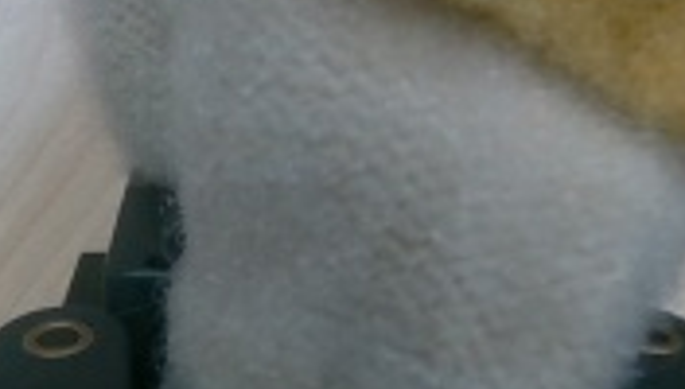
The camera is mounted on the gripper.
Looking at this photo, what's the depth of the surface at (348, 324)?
I'd say 6.8 cm.
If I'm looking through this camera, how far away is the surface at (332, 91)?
Depth: 6.7 cm.
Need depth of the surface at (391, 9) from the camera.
It's about 6.6 cm away.
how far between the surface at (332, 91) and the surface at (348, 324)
Around 1.9 cm.
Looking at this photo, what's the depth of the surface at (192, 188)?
Around 7.3 cm.
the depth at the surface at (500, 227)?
About 6.5 cm from the camera.
